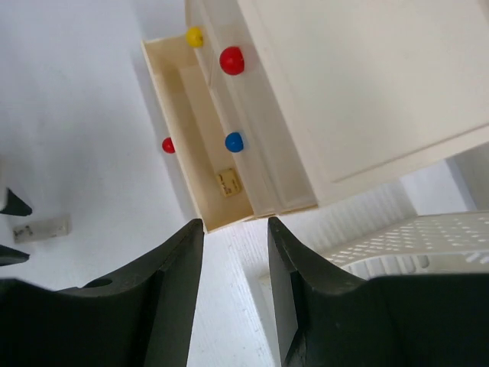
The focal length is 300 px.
* **the block located at column 42, row 228 real width (centimeters):** 2
* **distance camera to the block located at column 42, row 228 (centimeters):** 34
